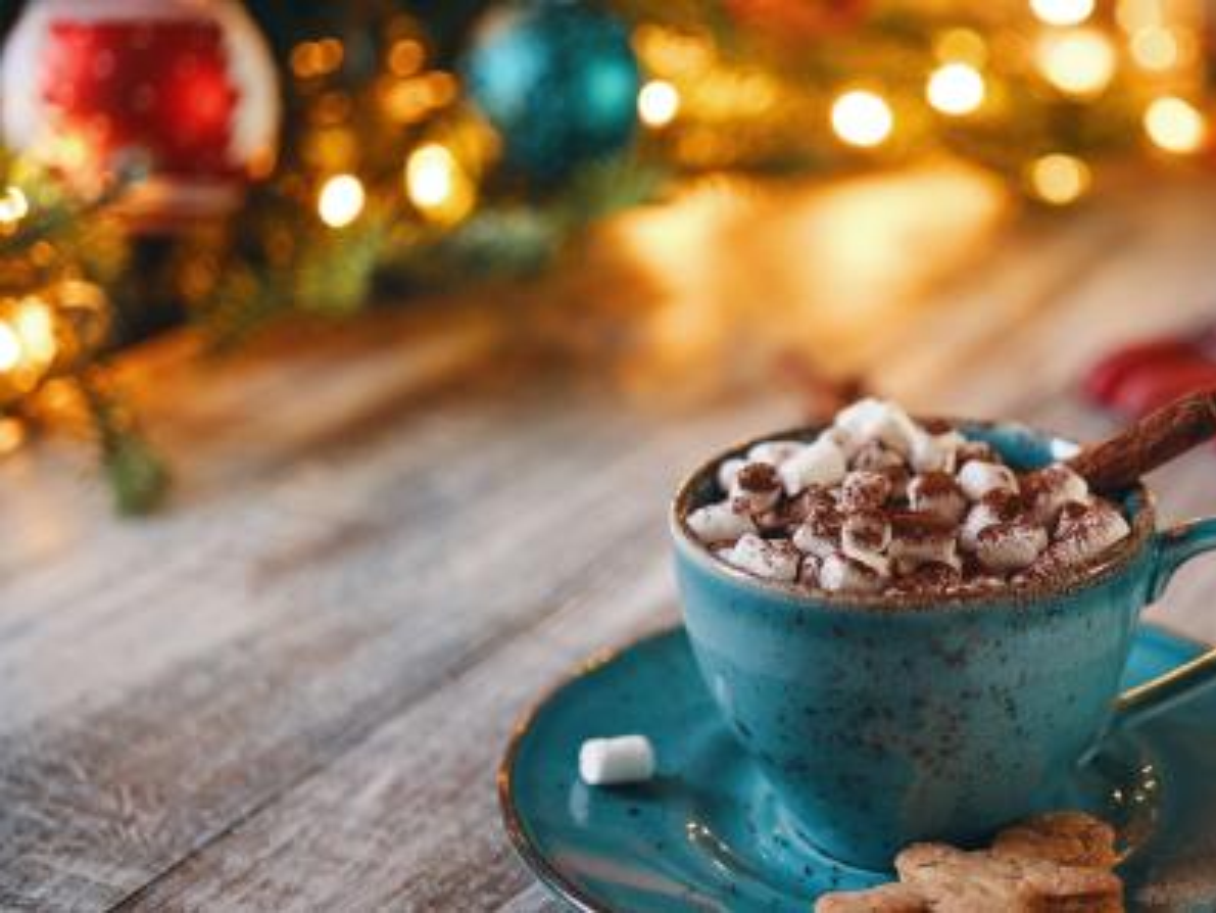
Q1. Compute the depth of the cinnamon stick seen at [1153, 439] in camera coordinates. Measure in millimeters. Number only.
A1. 564

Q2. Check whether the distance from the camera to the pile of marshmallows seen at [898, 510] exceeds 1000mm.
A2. No.

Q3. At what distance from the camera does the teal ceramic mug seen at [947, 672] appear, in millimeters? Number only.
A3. 528

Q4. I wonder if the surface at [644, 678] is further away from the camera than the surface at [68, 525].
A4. No.

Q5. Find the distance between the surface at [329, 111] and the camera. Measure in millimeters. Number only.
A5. 894

